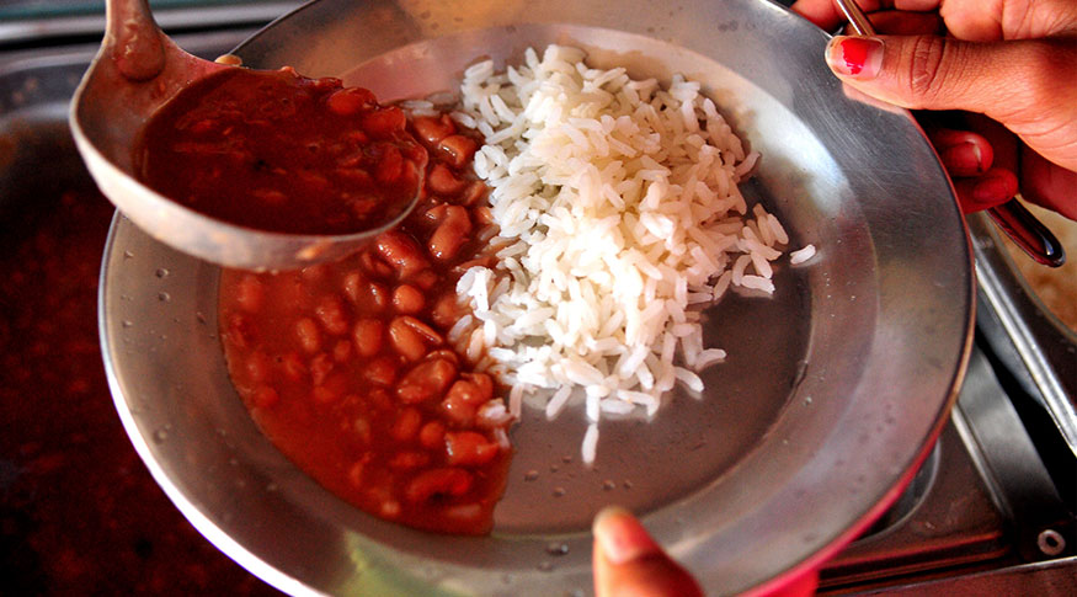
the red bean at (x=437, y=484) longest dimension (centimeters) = 1.6
